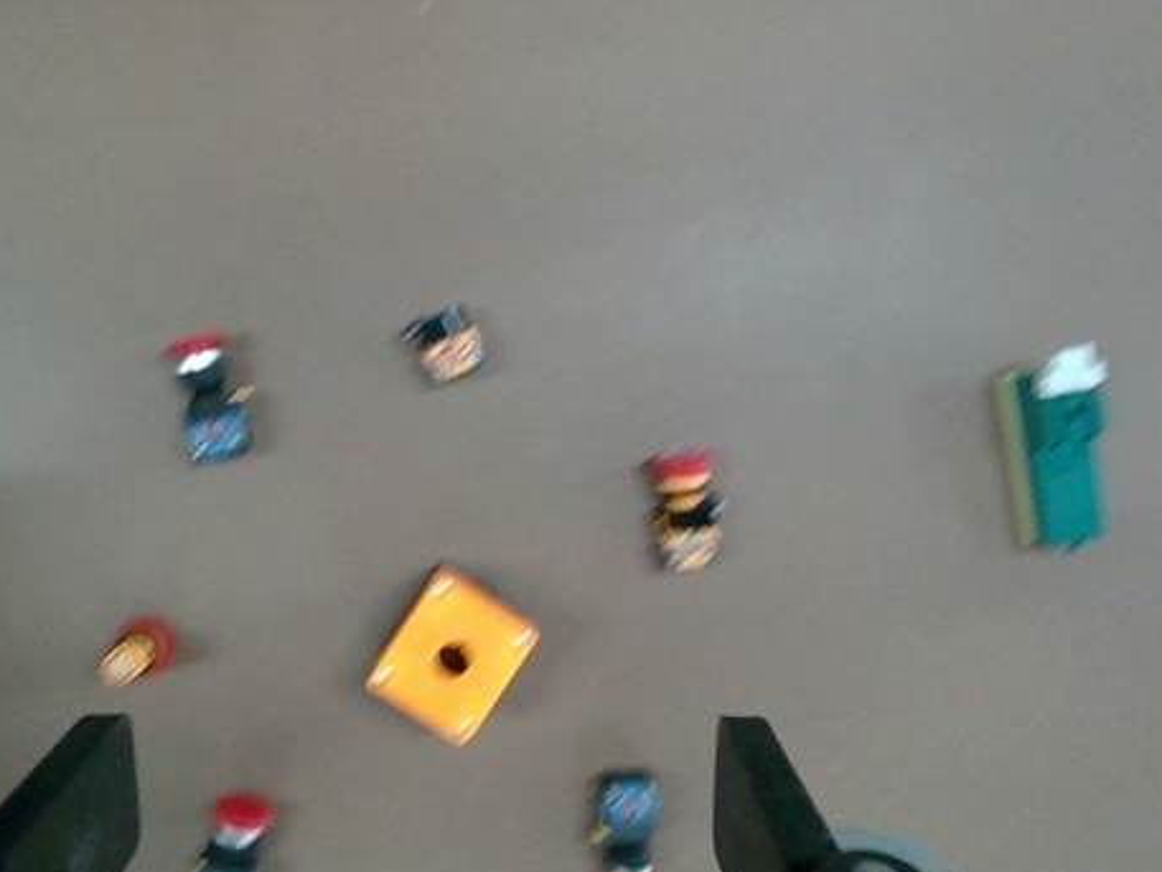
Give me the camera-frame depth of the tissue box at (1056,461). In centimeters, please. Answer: About 65.5 centimeters
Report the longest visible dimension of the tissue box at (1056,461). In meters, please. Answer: About 0.130 meters
